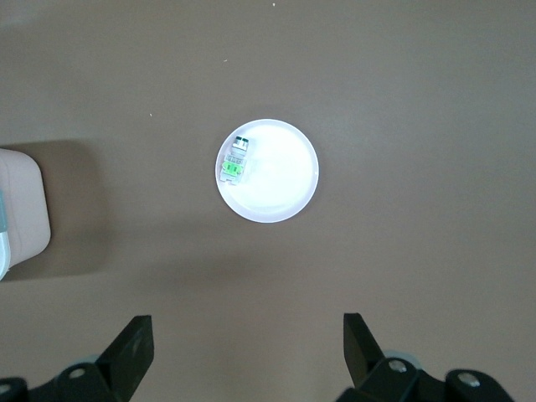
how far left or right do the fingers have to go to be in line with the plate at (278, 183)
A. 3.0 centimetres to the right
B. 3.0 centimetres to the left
A.
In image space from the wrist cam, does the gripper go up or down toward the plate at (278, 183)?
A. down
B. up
B.
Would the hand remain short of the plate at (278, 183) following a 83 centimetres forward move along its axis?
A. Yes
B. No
B.
